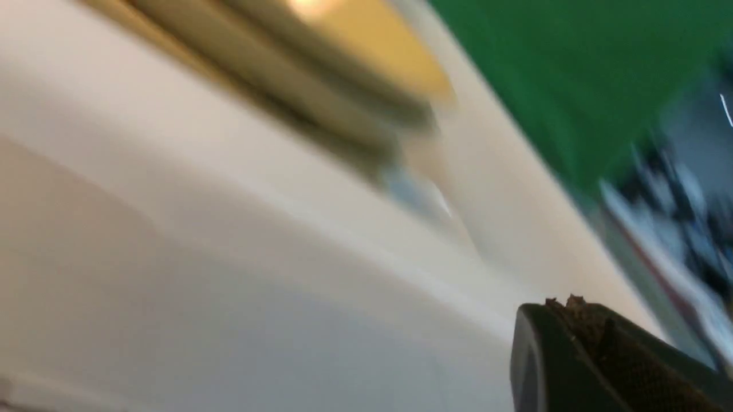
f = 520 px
Compared with the surface at [558, 280], is the surface at [472, 163] farther from the camera? (Y/N)
Y
Give me the range from the camera to the surface at [314, 384]. [centimeters] Reply in plain English.
Maybe 21.6 cm.
does the surface at [465, 59] sit closer to the lens than the surface at [36, 354] does
(Y/N)
N
Find the distance between the surface at [314, 384] and the surface at [558, 280]. [centimeters] Reply in plain English.
Just about 16.3 cm.
The surface at [472, 163] to the surface at [642, 47], how far in centimeters? Reply in plain English.
About 55.0 cm.
what's the real distance the surface at [465, 59] to the surface at [36, 354]
[centimeters] Reply in plain English.
My estimate is 37.7 cm.
